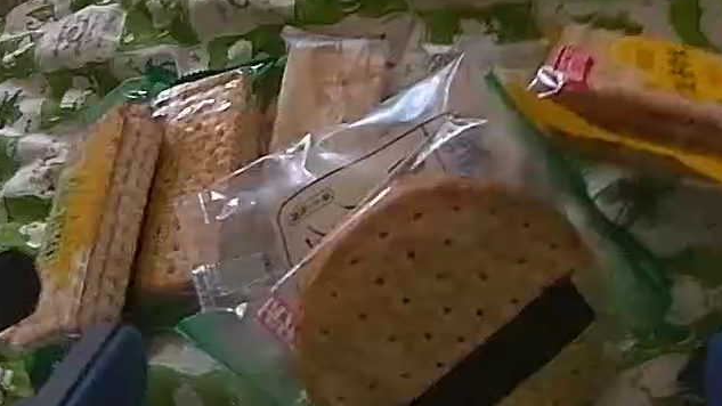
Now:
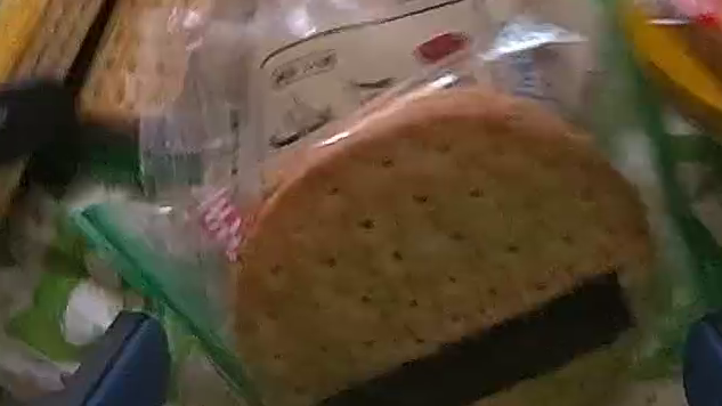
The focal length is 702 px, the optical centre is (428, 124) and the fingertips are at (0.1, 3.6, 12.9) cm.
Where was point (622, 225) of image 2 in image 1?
[560, 241]
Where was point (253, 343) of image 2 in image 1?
[319, 394]
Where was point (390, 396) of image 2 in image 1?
out of view
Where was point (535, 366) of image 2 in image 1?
[531, 365]
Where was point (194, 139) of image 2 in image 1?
[239, 282]
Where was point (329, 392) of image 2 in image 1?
out of view
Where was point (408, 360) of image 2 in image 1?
[436, 380]
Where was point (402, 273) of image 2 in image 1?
[412, 312]
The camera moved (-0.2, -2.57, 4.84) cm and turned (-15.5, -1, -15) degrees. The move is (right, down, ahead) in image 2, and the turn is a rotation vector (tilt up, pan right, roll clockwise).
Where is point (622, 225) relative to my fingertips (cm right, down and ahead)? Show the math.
Match in image 1: (560, 241)
Lens distortion: small
Corrected for the turn = (560, 241) rotated by (15.5, 1, 15) degrees = (561, 83)
Parallax in y = 83 - 225 = -142 px
Pixels from centre = 83 - 124 = -41 px
Depth = (focal length * move down - pixels from centre * move ahead) / parallax = (702 * (-2.57) - (-41) * 4.84) / (-142) = (-1804.14 - (-198.44)) / (-142) = -1605.7 / (-142) = 11.3 cm
Right of the camera = (x - centre x) * depth / focal length = (622 - 428) * 11.3 / 702 = 3.1 cm
Down from the camera = (y - centre y) * depth / focal length = (225 - 124) * 11.3 / 702 = 1.6 cm
Offset = (right, down, depth) - fingertips = (3.1, 1.6, 11.3) - (0.1, 3.6, 12.9) = (3.0, -2.0, -1.6) cm
Would closing now pinch that exact spot? no
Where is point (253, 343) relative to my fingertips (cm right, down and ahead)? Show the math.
Match in image 1: (319, 394)
Lens distortion: noticeable, but triangulation still works here
Corrected for the turn = (319, 394) rotated by (15.5, 1, 15) degrees = (299, 161)
Parallax in y = 161 - 343 = -182 px
Pixels from centre = 161 - 124 = 37 px
Depth = (focal length * move down - pixels from centre * move ahead) / parallax = (702 * (-2.57) - 37 * 4.84) / (-182) = (-1804.14 - 179.08) / (-182) = -1983.22 / (-182) = 10.9 cm
Right of the camera ~ -2.9 cm
Down from the camera ~ 3.6 cm
Offset = (right, down, depth) - fingertips = (-2.9, 3.6, 10.9) - (0.1, 3.6, 12.9) = (-3.0, 0.0, -2.0) cm
Would closing now pinch that exact spot? maybe
